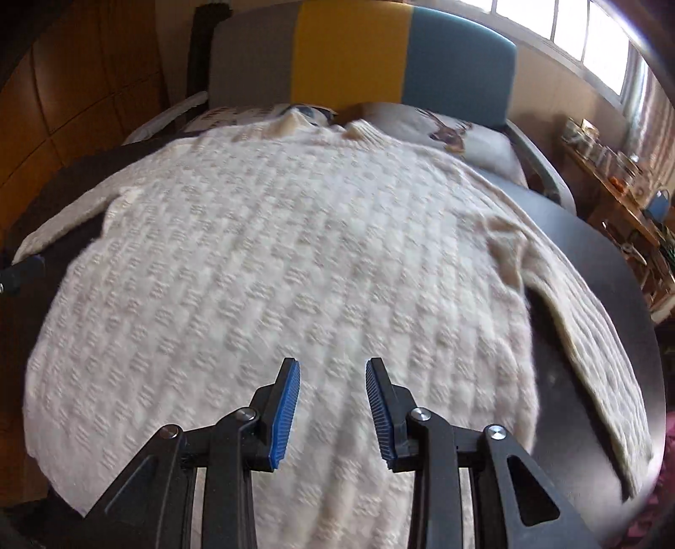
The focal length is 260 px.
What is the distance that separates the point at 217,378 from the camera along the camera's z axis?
14.3 centimetres

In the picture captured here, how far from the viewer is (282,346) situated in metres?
0.157

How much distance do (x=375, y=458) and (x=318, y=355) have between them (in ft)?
0.230

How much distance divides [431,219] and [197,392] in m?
0.239

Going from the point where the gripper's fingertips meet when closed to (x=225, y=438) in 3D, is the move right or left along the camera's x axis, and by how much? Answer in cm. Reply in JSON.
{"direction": "left", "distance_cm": 3.3}

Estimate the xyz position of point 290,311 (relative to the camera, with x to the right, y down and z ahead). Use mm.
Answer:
(-27, 12, 171)

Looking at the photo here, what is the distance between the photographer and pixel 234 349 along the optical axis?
0.507 ft

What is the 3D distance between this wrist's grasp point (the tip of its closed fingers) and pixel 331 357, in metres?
0.025

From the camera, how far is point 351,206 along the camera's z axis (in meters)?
0.233

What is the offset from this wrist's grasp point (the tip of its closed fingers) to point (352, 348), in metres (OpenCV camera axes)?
(0.012, -0.004, 0.028)

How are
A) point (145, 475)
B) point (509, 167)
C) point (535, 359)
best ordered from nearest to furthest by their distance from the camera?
1. point (145, 475)
2. point (535, 359)
3. point (509, 167)

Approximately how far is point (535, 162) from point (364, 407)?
0.750 meters

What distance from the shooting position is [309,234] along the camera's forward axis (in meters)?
0.210

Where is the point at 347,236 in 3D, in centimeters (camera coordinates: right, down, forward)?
(1.3, -4.7, 21.0)

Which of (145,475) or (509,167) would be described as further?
(509,167)

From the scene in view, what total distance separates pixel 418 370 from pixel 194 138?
17.09 inches

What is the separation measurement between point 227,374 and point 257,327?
0.121 feet

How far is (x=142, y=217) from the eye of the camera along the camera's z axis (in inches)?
8.57

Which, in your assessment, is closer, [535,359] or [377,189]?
[535,359]

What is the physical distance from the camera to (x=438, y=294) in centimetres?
18.1

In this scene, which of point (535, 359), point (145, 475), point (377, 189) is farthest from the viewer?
point (377, 189)

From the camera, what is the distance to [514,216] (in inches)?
10.11

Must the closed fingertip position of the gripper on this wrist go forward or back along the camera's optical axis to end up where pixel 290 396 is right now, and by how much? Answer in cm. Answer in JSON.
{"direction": "back", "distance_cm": 3.3}

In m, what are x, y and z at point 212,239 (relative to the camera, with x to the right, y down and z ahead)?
(-0.102, -0.047, 0.204)

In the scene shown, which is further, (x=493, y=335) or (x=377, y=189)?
(x=377, y=189)

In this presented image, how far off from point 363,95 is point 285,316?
856mm

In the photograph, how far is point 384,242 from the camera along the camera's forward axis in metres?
0.208
